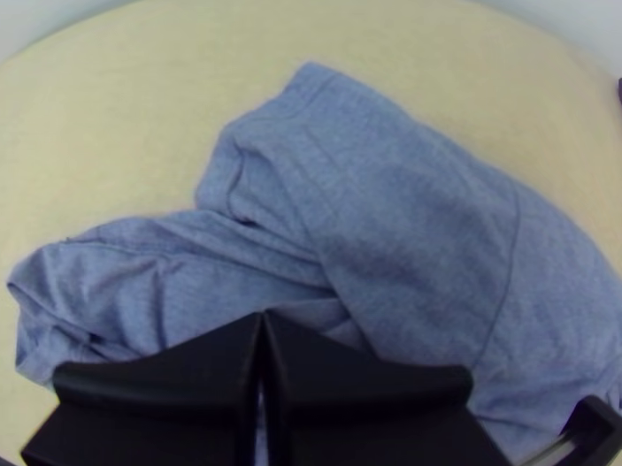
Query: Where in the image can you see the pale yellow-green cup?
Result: Pale yellow-green cup not found.
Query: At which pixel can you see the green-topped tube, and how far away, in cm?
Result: Green-topped tube not found.
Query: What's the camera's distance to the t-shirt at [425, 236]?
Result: 13.8 cm.
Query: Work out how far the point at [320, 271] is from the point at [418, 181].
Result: 6.9 cm.
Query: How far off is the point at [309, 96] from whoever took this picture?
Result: 18.3 cm.
